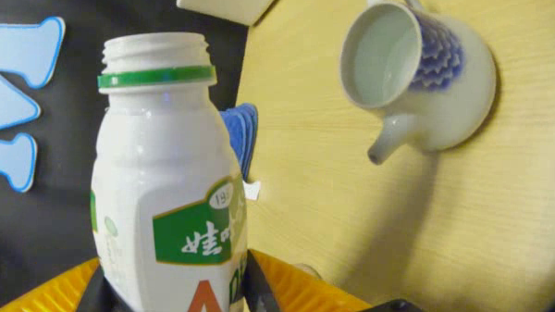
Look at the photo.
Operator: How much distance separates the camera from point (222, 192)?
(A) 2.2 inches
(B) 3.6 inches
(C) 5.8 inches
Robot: B
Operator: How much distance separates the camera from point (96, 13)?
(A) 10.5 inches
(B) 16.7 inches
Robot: B
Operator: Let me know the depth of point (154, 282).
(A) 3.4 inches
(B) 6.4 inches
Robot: A
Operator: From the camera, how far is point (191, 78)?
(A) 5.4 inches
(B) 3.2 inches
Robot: B
